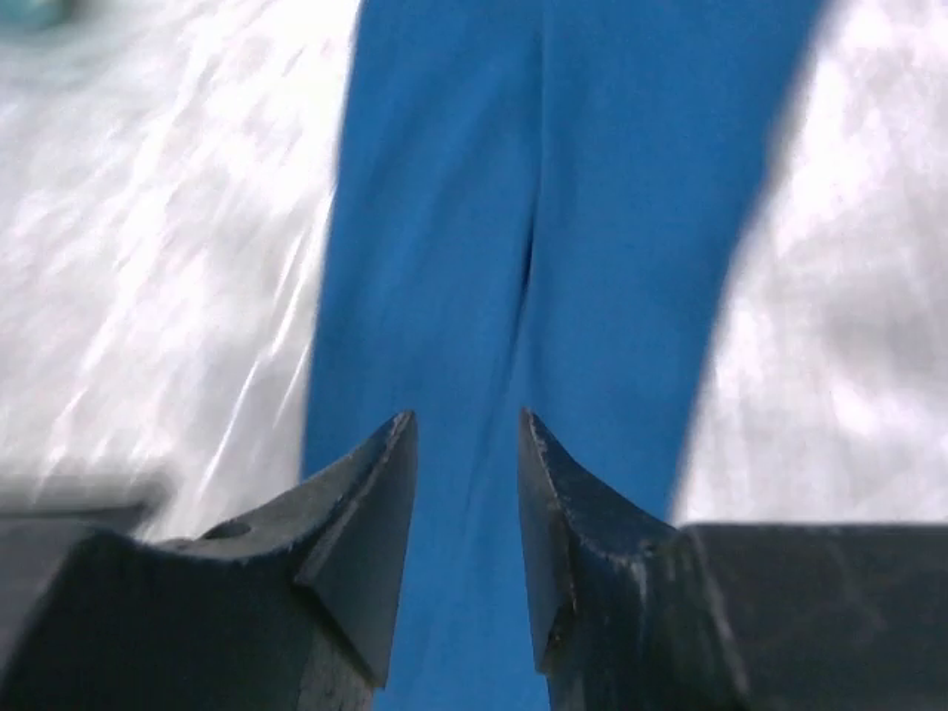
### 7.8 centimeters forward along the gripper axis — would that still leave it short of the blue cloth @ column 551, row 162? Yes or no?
Yes.

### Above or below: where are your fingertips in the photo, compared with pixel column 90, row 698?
Above.

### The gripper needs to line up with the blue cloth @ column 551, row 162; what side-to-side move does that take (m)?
0.032 to the right

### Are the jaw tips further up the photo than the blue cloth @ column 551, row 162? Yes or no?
No.

